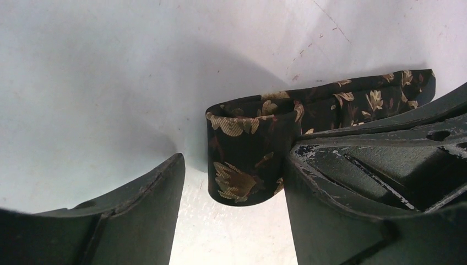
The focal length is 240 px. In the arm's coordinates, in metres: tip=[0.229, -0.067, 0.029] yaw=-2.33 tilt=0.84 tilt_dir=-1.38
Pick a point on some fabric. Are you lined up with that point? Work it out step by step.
Fabric: at (256, 123)
Spot straight below the gripper: (231, 161)
Offset right in the image: about 0.001 m
Offset up in the image: about 0.028 m
Image right, in the arm's axes = (cos(yaw), sin(yaw)) = (cos(-2.33), sin(-2.33)) = (-0.688, -0.725)
Image up, in the arm's axes = (-sin(yaw), cos(yaw)) = (0.725, -0.688)
Move = offset right * image right + offset up * image up = 0.001 * (-0.688, -0.725) + 0.028 * (0.725, -0.688) = (0.020, -0.020) m
New position = tip + move = (0.229, -0.067) + (0.020, -0.020) = (0.249, -0.087) m
Length of the move = sqrt(0.020^2 + (-0.020)^2) = 0.028 m
Lined up (within 0.02 m)? 0.028 >= 0.02, so no
